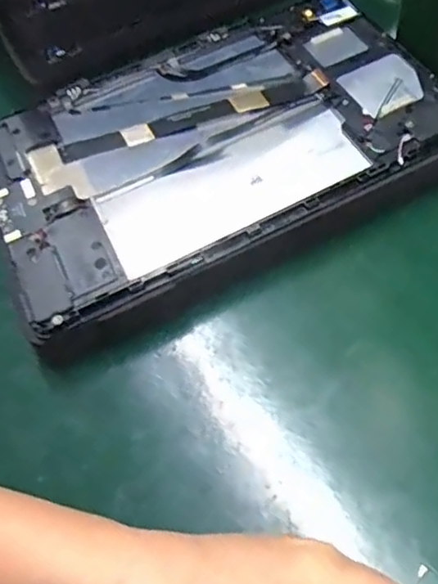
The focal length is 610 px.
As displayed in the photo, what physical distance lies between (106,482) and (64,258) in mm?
99

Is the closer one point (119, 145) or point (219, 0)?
point (119, 145)

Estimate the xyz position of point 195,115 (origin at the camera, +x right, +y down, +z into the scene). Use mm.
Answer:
(-12, -98, 334)

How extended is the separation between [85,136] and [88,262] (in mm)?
93

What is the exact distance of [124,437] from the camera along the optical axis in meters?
0.272

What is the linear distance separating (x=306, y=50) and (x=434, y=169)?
111 mm

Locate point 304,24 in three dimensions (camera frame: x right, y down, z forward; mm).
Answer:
(53, -166, 363)

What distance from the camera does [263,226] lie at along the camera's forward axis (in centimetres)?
28.7

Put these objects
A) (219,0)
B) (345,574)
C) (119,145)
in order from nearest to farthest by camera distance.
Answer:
(345,574), (119,145), (219,0)

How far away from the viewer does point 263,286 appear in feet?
0.981

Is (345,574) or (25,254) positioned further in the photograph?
(25,254)

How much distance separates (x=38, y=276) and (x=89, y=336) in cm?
3.8

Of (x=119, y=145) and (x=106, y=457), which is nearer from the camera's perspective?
(x=106, y=457)

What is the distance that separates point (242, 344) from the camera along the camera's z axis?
0.944ft

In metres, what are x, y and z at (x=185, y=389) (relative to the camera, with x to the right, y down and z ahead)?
(-0.014, 0.042, 0.277)

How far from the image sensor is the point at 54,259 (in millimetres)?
293

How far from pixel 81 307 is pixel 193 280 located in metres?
0.050

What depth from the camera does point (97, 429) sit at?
278 millimetres

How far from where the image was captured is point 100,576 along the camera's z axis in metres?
0.173

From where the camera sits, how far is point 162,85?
1.161ft

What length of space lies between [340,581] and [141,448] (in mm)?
109

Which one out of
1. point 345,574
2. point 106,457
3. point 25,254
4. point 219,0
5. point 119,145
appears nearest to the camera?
point 345,574

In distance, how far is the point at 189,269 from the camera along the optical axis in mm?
283
